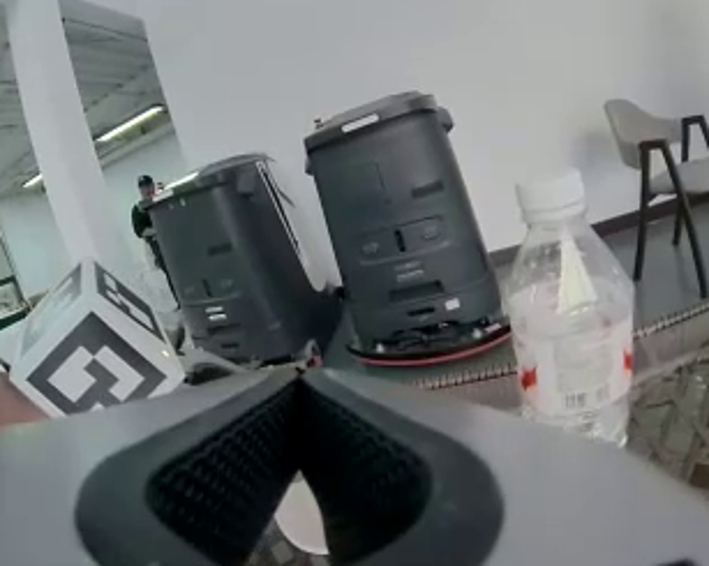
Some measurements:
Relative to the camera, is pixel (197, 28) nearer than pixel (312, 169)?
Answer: no
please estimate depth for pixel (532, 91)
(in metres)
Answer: ~1.62 metres
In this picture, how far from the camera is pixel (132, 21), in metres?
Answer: ~1.60 metres
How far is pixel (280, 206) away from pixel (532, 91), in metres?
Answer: ~1.49 metres
